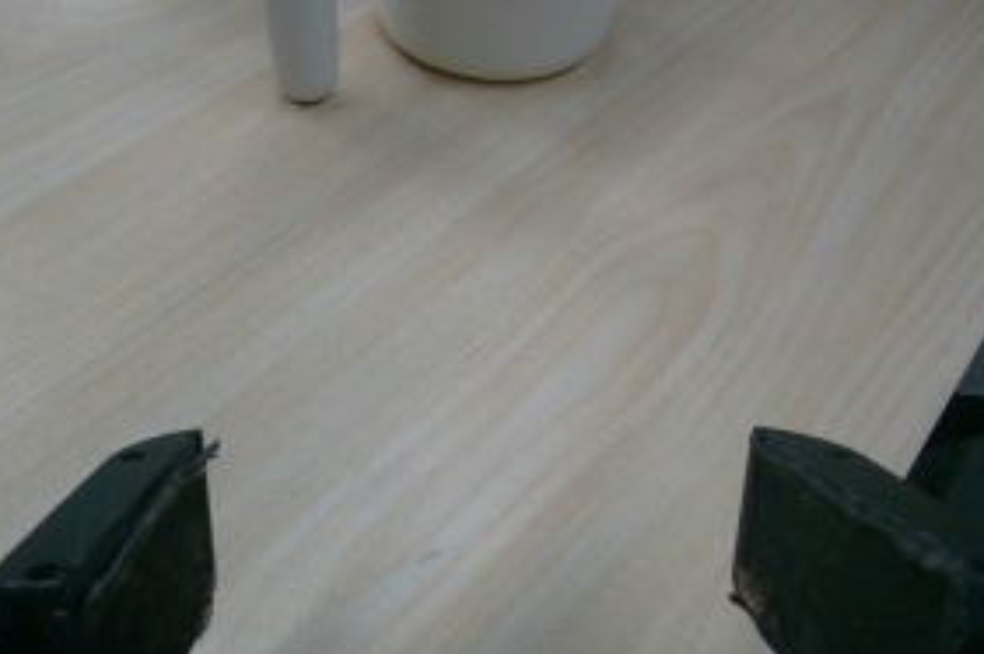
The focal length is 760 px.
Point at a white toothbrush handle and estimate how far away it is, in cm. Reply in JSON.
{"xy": [299, 50], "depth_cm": 19.3}
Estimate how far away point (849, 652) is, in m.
0.076
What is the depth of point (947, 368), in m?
0.166
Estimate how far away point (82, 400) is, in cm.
15.1
